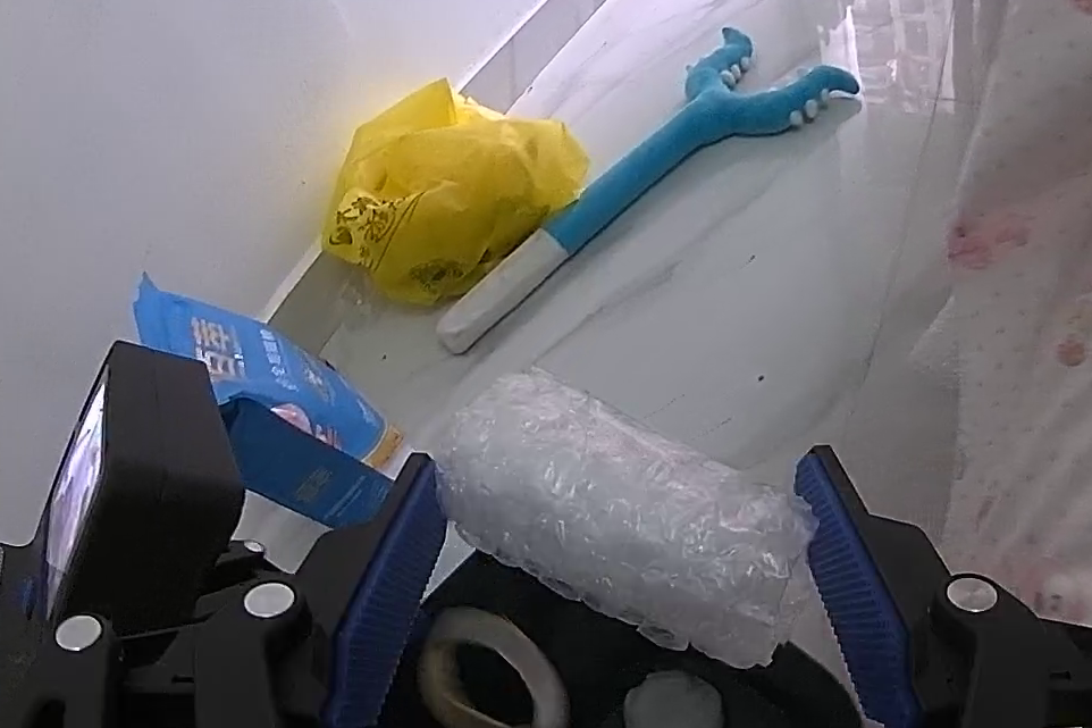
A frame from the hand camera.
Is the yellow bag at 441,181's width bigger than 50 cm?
No.

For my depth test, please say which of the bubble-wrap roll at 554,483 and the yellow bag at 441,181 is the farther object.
The yellow bag.

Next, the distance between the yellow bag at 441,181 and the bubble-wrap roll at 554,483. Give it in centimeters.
About 75.5 cm.

